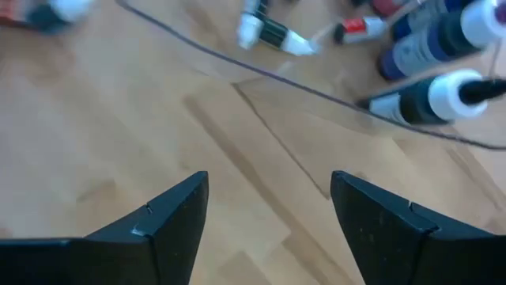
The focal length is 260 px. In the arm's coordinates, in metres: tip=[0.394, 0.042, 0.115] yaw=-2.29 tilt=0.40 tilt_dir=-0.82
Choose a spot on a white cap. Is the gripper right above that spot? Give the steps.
White cap: at (451, 109)
Spot straight below the gripper: (258, 167)
Error right in the image ~ 0.107 m
Error up in the image ~ 0.039 m
Image right, in the arm's axes = (cos(yaw), sin(yaw)) = (cos(-2.29), sin(-2.29)) = (-0.659, -0.752)
Image up, in the arm's axes = (-sin(yaw), cos(yaw)) = (0.752, -0.659)
Move = error right * image right + error up * image up = 0.107 * (-0.659, -0.752) + 0.039 * (0.752, -0.659) = (-0.041, -0.106) m
Goal = tip + move = (0.394, 0.042) + (-0.041, -0.106) = (0.353, -0.064) m
Length of the move = sqrt((-0.041)**2 + (-0.106)**2) = 0.114 m
Lined up (within 0.02 m)? 0.114 >= 0.02, so no
